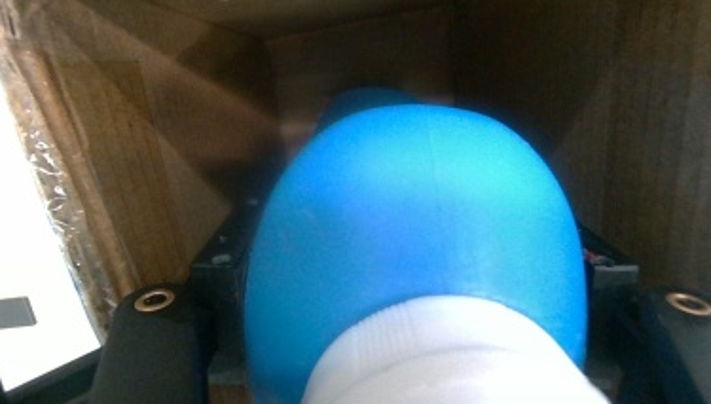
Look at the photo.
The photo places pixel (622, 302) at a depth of 7.9 cm.
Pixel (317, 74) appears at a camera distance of 20.7 cm.
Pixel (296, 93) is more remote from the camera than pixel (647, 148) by 13.2 cm.
